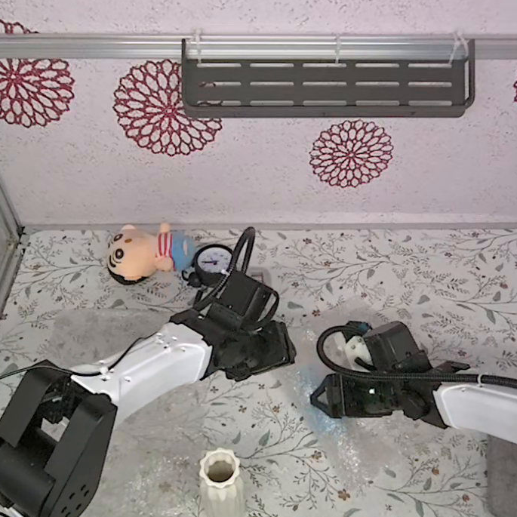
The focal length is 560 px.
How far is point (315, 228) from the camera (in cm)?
125.3
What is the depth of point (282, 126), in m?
1.094
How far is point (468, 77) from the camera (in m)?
0.937
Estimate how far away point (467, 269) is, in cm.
117.3
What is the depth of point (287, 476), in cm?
88.9
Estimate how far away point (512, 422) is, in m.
0.574
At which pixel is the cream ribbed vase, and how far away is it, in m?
(223, 502), 0.732 m
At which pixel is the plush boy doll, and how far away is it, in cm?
(132, 255), 108.9 cm
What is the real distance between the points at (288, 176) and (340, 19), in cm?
34.4
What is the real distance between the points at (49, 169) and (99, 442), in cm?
82.0
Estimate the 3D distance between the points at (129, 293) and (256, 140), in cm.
39.9
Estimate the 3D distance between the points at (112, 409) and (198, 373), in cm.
17.1
